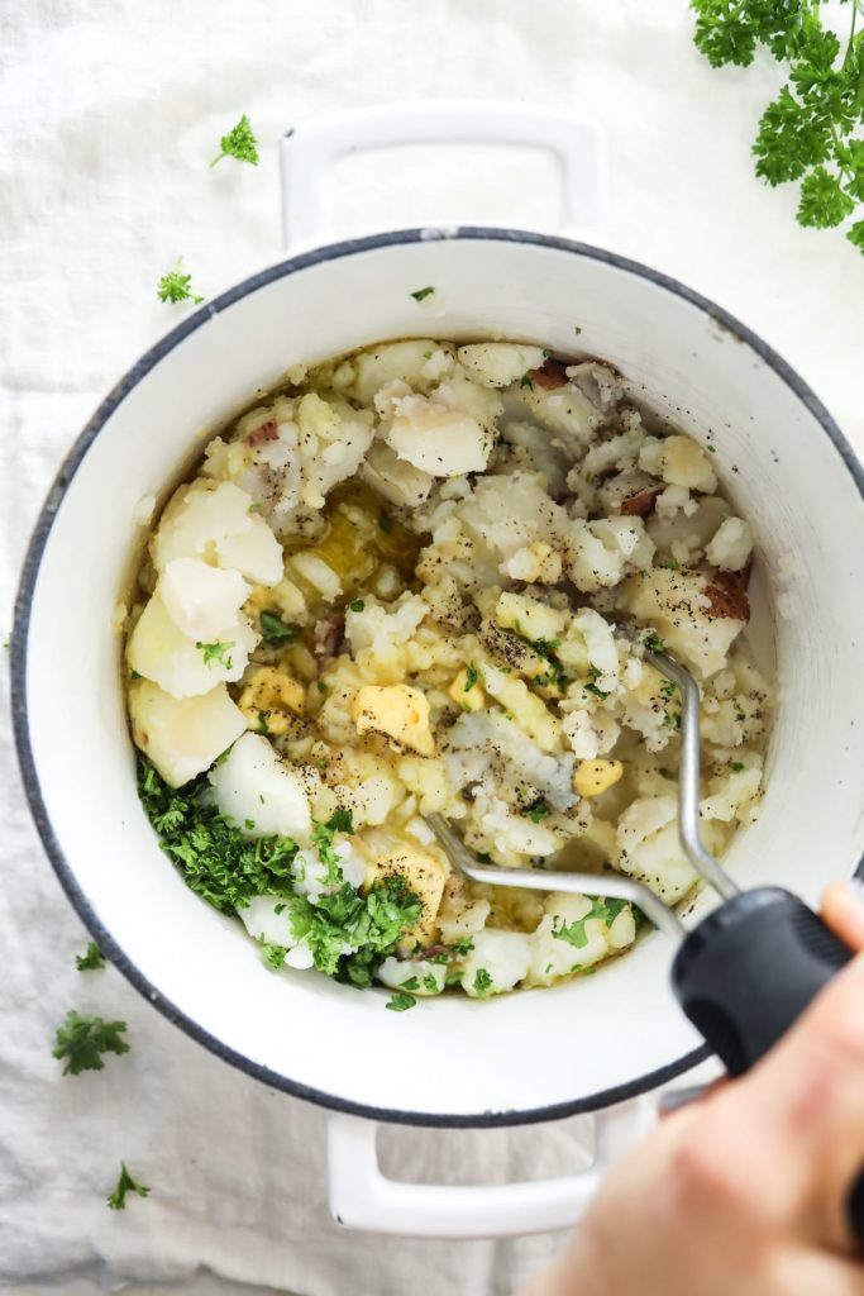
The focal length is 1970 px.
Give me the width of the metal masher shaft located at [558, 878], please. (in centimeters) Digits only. 0.6
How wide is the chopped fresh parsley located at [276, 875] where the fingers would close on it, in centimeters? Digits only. 4.7
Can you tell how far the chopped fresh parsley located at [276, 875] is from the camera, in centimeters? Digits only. 61.7
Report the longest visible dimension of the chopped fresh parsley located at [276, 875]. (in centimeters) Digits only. 9.3
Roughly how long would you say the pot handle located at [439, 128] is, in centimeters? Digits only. 9.1
